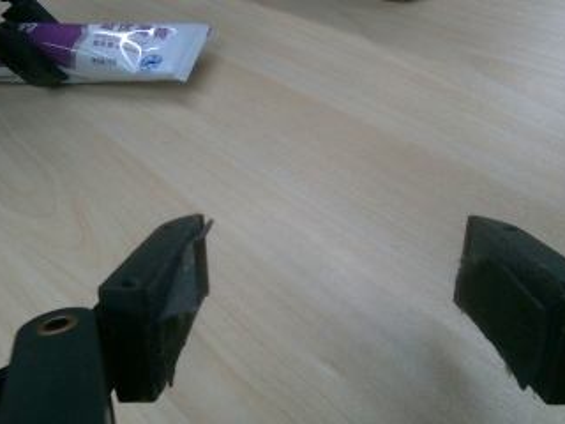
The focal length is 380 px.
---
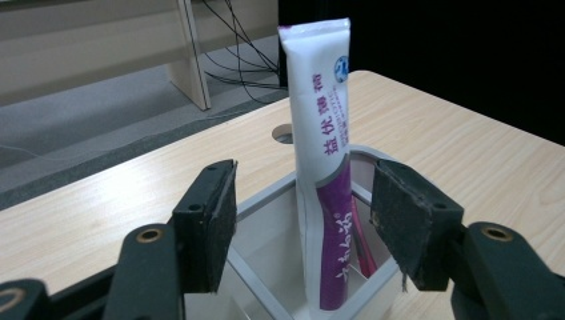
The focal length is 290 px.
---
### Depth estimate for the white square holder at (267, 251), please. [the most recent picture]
roughly 0.184 m

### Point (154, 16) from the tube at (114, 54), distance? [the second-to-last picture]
roughly 0.075 m

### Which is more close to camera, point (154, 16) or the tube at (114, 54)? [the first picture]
the tube at (114, 54)

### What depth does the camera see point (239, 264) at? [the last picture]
roughly 0.131 m

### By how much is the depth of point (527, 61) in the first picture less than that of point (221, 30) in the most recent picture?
1.338 m

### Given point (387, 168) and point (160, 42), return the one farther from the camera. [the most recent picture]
point (160, 42)

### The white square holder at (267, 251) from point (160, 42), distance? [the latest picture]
roughly 1.469 m

